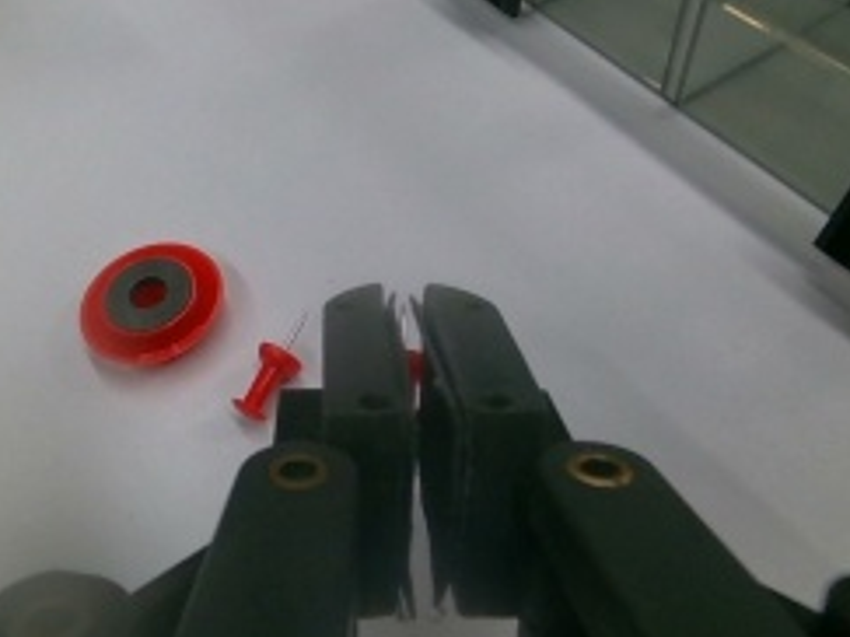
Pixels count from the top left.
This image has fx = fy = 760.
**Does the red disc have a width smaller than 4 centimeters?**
yes

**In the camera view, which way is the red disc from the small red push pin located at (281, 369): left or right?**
left

